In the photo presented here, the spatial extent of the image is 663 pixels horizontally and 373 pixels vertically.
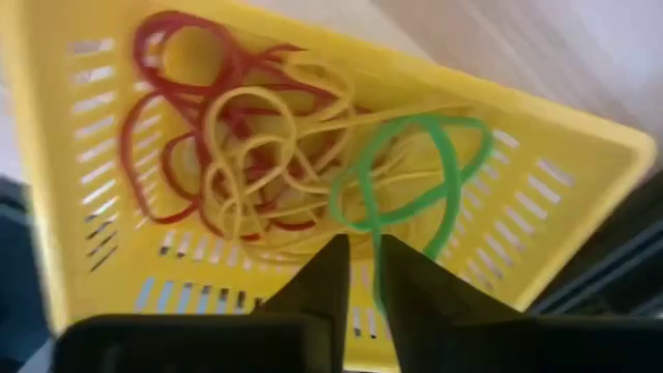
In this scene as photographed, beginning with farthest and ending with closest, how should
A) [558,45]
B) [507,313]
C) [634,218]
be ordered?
[634,218], [558,45], [507,313]

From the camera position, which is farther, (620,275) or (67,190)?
(620,275)

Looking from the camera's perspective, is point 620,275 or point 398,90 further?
point 620,275

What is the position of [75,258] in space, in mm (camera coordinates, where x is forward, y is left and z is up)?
(99, 77, -21)

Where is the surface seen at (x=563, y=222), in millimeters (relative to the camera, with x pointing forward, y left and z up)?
(108, -74, -11)

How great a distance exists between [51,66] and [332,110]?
0.256 feet

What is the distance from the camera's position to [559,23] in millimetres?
126

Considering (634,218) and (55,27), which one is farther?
(634,218)

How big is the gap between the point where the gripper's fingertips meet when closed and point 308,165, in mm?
42

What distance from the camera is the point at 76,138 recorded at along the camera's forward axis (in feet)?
0.280

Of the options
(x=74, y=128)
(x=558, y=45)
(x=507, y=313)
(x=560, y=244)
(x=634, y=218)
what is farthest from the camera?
(x=634, y=218)

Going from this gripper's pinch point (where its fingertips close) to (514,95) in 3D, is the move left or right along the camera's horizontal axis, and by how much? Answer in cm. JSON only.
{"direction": "right", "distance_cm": 3.3}

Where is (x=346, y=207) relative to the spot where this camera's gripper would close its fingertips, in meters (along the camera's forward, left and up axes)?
(0.037, 0.005, 0.010)

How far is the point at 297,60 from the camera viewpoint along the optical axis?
11.6cm

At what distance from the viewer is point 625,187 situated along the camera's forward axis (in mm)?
95

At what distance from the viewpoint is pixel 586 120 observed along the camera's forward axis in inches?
3.37

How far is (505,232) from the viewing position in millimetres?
128

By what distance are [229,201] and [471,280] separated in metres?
0.104

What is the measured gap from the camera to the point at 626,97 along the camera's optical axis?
14.4cm

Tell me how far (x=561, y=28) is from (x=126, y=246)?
0.183m

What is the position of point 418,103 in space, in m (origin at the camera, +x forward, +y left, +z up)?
(0.126, -0.031, 0.032)

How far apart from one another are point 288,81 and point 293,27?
0.040 metres

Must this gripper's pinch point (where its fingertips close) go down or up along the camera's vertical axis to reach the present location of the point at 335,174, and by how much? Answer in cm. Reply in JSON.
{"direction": "up", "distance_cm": 2.4}

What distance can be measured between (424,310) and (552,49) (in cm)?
12.2

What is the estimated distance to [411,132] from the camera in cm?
13.0

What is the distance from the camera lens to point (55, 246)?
0.296 feet

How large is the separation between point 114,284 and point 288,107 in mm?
90
